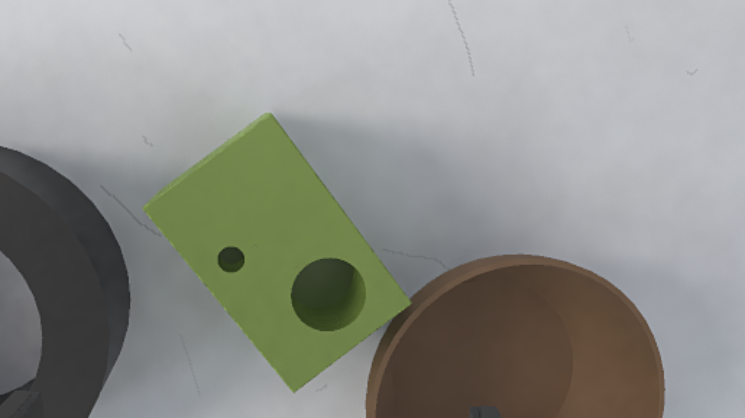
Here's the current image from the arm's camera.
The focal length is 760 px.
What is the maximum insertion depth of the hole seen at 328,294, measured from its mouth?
~0.030 m
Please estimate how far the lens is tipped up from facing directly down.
~12 deg
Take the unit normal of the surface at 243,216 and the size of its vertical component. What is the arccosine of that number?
~0 deg
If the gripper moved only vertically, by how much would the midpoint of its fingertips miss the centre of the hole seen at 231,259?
~0.028 m
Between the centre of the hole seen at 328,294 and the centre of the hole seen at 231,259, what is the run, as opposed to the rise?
~0.033 m
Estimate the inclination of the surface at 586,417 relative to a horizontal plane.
~60 deg
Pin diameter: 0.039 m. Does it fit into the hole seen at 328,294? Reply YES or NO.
NO
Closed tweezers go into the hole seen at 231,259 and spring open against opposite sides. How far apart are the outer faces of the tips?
~0.008 m
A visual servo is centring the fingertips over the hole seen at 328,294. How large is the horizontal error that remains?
~0.029 m
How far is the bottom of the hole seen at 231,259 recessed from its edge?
~0.015 m
